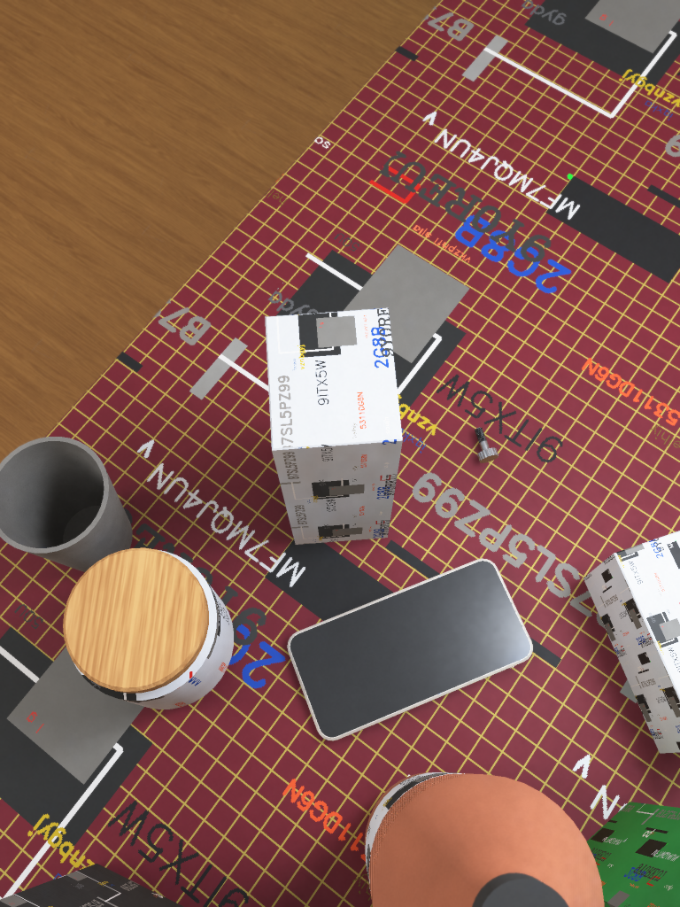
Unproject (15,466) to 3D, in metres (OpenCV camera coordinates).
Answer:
(-0.202, 0.008, 0.536)

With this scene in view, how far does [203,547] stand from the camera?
616 mm

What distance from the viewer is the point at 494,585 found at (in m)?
0.596

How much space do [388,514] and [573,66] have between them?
465mm

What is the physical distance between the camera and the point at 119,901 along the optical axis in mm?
483

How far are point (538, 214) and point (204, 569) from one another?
0.393 meters

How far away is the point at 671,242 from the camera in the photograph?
0.698 metres

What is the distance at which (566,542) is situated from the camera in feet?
2.014

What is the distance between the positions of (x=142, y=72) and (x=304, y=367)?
1786mm

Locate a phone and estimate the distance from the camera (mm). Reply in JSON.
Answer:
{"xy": [408, 648], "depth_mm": 582}

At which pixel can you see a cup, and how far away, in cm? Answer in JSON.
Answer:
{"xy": [61, 503], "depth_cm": 60.0}

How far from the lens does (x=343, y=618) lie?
23.20 inches

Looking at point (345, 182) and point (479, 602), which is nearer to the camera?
point (479, 602)

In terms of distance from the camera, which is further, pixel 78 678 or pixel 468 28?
pixel 468 28

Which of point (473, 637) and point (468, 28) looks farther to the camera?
point (468, 28)

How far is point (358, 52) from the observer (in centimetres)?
198.2

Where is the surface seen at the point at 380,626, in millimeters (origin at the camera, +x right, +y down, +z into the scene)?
(27, 118, 587)

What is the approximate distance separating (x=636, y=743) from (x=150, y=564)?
0.336m

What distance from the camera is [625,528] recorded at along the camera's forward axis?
617 mm
